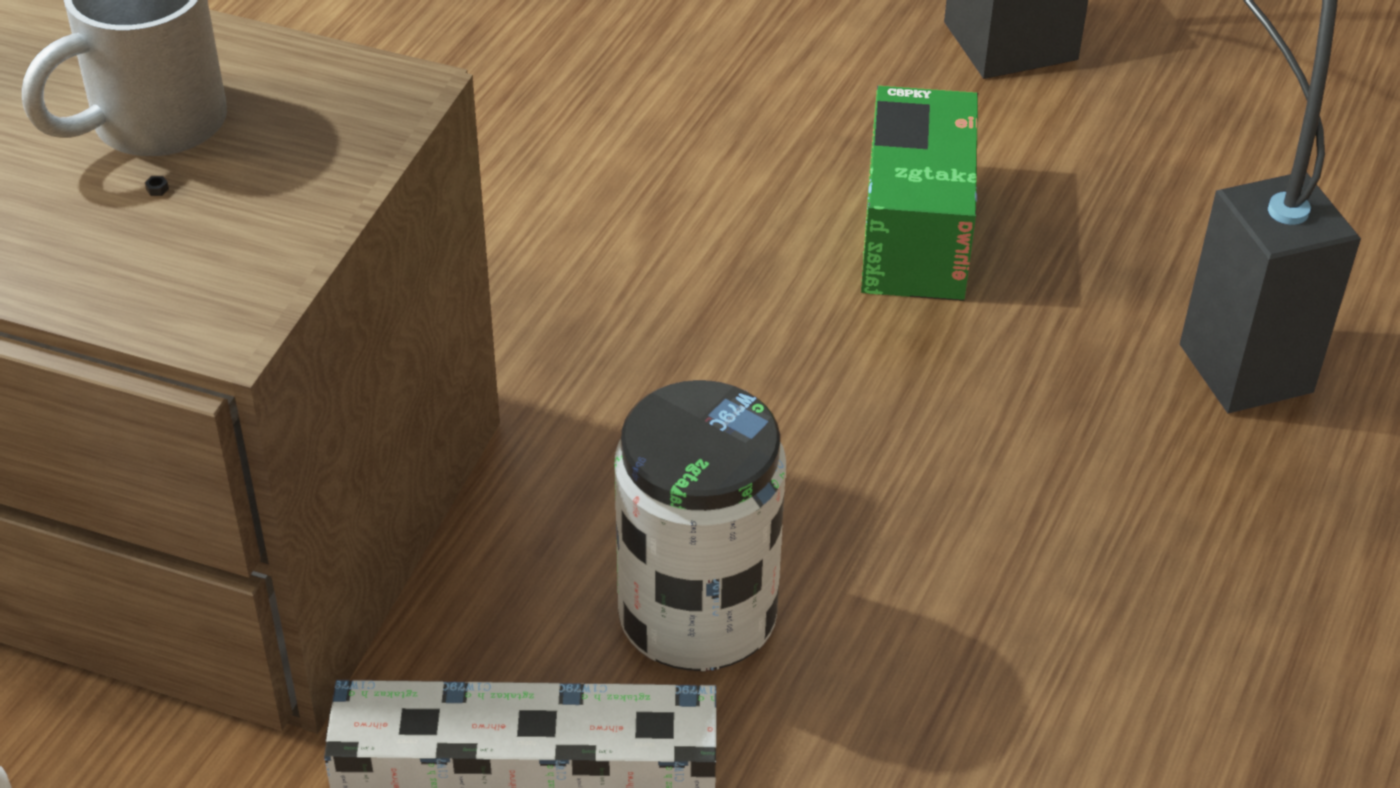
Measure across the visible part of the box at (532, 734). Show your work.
Physical span ≈ 19.6 cm
Endpoints: (328, 734), (715, 734)
Apparent span = 715 - 328 = 387 px
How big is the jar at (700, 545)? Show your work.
Physical span ≈ 16.0 cm
Endpoints: (700, 380), (700, 670)
Apparent span = 670 - 380 = 290 px
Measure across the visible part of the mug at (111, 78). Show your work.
Physical span ≈ 9.5 cm
Endpoints: (24, 78), (221, 78)
Apparent span = 221 - 24 = 197 px
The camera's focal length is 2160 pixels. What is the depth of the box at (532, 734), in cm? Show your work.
Depth = focal length · physical span / apparent span = 2160 · 19.6 / 387 = 109.4 cm
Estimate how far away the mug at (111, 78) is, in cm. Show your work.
Depth = focal length · physical span / apparent span = 2160 · 9.5 / 197 = 104.2 cm
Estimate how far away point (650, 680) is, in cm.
116.3
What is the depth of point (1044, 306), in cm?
137.3
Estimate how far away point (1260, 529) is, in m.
1.244
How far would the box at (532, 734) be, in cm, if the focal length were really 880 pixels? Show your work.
Depth = focal length · physical span / apparent span = 880 · 19.6 / 387 = 44.6 cm
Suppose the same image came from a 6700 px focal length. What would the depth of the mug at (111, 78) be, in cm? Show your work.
Depth = focal length · physical span / apparent span = 6700 · 9.5 / 197 = 323.1 cm
